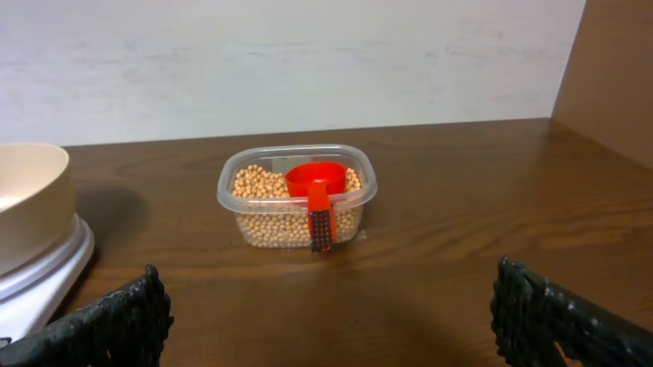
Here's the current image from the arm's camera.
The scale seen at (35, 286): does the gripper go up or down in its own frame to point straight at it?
down

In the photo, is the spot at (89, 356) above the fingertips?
no

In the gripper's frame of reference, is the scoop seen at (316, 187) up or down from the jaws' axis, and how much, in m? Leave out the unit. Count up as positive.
-0.063

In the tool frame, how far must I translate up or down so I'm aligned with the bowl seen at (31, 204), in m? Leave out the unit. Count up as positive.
-0.051

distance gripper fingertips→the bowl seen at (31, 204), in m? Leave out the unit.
0.280

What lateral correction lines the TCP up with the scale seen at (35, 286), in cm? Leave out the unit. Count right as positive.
-24.6

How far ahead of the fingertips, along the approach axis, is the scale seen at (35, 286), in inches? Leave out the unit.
5.6

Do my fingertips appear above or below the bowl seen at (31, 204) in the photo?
below

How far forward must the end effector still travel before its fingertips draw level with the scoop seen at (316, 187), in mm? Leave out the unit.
210

